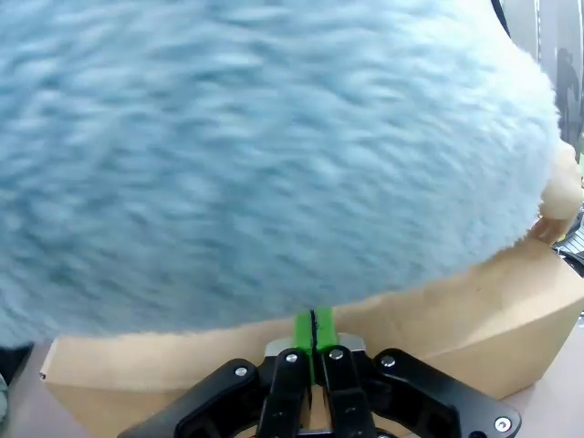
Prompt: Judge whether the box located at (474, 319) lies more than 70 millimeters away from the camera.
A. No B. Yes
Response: B

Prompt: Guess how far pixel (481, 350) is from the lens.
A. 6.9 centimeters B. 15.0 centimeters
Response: B

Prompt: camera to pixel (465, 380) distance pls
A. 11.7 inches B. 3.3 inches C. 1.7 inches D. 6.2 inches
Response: D

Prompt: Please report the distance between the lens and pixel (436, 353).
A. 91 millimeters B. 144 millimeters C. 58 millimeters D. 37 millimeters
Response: B

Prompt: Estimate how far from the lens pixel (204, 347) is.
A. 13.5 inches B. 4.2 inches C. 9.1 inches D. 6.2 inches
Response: D

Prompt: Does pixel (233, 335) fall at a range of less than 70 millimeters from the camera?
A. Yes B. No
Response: B

